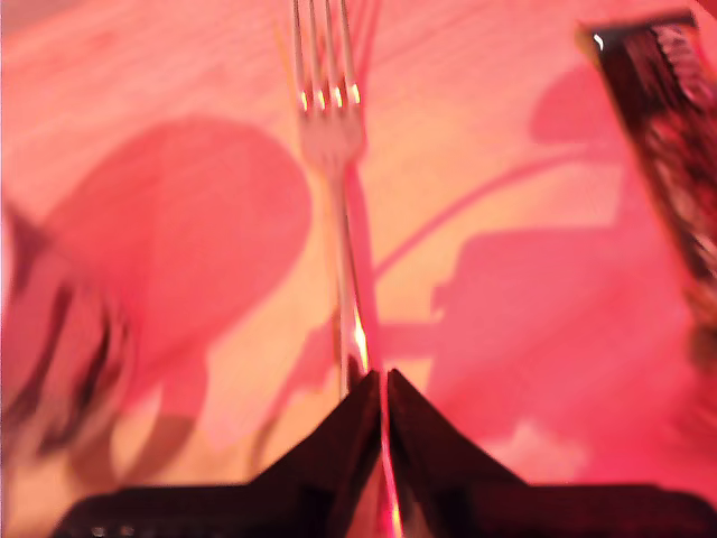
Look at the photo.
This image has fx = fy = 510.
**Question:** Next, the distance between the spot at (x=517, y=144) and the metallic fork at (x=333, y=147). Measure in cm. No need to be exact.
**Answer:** 7 centimeters

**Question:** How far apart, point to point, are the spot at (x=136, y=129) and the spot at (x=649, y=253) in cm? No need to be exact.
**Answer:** 20 centimeters

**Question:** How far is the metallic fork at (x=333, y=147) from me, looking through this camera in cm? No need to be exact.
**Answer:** 20 centimeters

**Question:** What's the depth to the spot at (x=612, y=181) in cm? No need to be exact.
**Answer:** 20 centimeters

